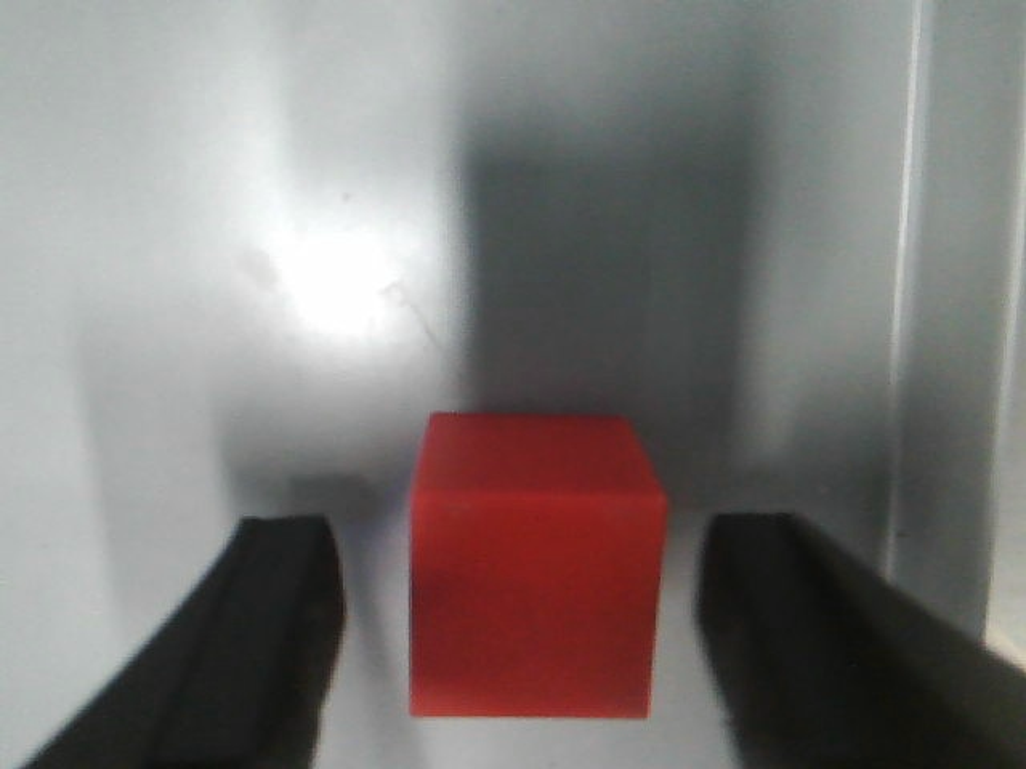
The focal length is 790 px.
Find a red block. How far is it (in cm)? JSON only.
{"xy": [539, 511], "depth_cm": 10.7}
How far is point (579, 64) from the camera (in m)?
0.12
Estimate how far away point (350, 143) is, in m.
0.12
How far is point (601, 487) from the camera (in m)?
0.11
